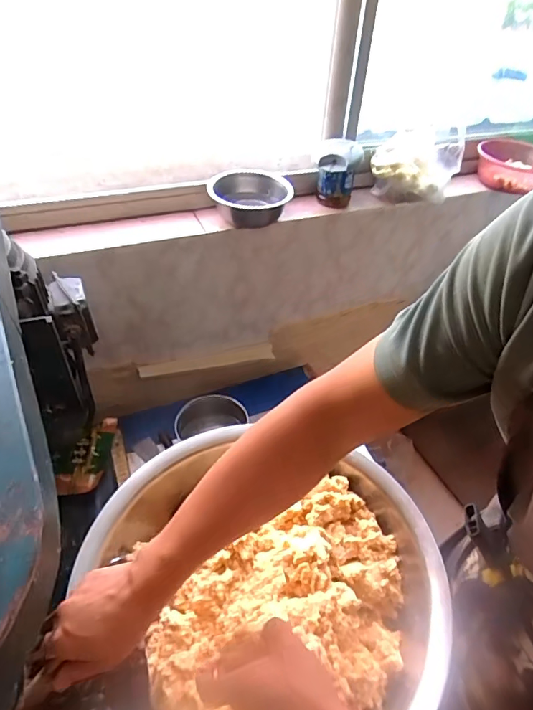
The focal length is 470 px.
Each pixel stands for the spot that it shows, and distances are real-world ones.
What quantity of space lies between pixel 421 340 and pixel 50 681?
0.46 m

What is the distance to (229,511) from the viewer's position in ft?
1.44

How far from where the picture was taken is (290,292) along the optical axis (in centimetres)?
115.0

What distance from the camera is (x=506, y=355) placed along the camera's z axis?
0.988ft

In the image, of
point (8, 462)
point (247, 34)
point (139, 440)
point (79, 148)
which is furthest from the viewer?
point (139, 440)

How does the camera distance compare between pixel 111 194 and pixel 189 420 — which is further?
pixel 189 420

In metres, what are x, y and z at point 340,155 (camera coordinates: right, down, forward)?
(0.173, -0.467, 1.071)

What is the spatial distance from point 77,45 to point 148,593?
67.5 cm

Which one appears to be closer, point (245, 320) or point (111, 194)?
point (111, 194)

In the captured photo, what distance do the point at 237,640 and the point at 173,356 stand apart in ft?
2.47

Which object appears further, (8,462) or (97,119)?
(97,119)

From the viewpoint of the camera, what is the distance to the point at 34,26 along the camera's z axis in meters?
0.57

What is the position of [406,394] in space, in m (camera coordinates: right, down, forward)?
(0.109, 0.031, 0.356)

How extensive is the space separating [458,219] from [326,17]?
0.58 meters

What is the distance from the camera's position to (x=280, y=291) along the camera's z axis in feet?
3.75

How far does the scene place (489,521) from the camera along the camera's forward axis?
44.0cm

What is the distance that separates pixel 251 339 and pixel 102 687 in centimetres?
80.9

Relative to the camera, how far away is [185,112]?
949 millimetres

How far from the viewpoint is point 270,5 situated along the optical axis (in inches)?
31.17

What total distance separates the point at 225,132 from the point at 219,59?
0.902 feet

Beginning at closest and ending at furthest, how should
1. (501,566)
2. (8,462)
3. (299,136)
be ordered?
(8,462) < (501,566) < (299,136)

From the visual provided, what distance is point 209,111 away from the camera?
0.98m

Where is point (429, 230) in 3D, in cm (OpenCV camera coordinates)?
(42.4, -32.4, 118.3)
